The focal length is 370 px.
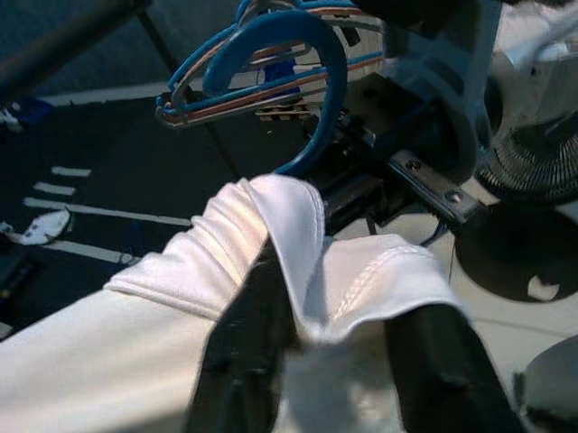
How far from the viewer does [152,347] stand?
9.7cm

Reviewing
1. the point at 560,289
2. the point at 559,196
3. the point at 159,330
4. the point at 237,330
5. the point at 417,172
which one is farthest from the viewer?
the point at 560,289

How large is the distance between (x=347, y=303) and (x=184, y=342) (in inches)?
1.73

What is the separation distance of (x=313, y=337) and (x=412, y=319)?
0.021 metres

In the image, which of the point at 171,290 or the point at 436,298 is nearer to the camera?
the point at 436,298

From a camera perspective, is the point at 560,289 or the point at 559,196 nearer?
the point at 559,196

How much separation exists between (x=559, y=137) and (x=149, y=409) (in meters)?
0.809

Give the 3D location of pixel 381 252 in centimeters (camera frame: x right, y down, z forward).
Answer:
(2.4, 1.0, 10.0)

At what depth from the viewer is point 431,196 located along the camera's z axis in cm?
13.8

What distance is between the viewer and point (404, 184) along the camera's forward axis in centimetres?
14.7

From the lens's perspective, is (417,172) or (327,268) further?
(417,172)

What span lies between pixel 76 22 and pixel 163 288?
207 millimetres

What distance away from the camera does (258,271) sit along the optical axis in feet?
0.271

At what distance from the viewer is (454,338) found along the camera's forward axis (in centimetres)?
6.3

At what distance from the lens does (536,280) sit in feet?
2.990

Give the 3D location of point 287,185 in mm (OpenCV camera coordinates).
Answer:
(-2, -9, 111)

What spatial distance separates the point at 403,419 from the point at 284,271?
3.8 centimetres

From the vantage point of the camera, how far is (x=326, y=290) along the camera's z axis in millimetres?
93

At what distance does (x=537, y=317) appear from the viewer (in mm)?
882

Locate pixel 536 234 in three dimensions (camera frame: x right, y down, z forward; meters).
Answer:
(0.631, 0.049, 0.950)

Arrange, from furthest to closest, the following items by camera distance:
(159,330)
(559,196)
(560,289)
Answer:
(560,289)
(559,196)
(159,330)

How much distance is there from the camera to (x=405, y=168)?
14.6 centimetres

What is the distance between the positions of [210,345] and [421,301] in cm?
4.0
